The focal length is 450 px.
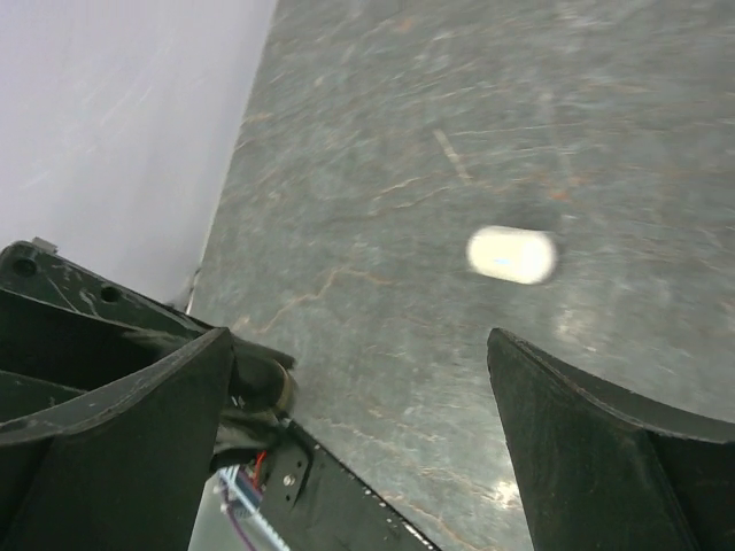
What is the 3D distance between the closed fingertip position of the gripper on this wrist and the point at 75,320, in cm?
12.4

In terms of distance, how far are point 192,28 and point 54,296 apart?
0.595 metres

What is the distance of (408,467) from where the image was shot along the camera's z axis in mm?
391

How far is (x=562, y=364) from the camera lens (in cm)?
10.9

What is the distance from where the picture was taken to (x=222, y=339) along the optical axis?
140 mm

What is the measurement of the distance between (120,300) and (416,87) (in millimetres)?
356

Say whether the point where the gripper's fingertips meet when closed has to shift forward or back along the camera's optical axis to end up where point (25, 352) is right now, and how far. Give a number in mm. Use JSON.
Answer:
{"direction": "forward", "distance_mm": 32}

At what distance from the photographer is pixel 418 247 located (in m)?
0.416

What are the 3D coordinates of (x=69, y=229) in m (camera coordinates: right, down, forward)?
(-0.404, -0.065, 0.607)

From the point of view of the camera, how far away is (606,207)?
31.4cm

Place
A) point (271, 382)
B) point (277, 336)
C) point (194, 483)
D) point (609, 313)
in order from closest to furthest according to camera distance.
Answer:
point (194, 483) → point (271, 382) → point (609, 313) → point (277, 336)

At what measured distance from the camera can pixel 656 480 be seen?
0.211ft

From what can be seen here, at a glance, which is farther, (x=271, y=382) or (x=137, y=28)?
(x=137, y=28)

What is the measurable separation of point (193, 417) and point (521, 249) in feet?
0.886

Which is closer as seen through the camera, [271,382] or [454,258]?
[271,382]

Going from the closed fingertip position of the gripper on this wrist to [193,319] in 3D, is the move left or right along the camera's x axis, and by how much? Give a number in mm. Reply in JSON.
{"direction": "left", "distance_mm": 72}

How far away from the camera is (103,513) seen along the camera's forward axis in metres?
0.076

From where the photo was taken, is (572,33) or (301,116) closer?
(572,33)

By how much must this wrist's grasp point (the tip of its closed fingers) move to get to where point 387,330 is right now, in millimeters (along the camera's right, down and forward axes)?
(23, 30, 277)

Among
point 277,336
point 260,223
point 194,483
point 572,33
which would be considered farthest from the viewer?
point 260,223

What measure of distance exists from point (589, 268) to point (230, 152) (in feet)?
1.797

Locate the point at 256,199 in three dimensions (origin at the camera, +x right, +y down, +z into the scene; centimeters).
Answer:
(-14.5, -10.3, 59.7)

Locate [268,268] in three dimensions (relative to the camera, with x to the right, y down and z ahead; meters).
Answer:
(-0.121, -0.010, 0.560)

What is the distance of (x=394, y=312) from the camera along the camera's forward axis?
424 mm

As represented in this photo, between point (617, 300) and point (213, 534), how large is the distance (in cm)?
54.2

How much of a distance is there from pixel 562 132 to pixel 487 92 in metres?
0.081

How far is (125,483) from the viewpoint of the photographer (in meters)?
0.083
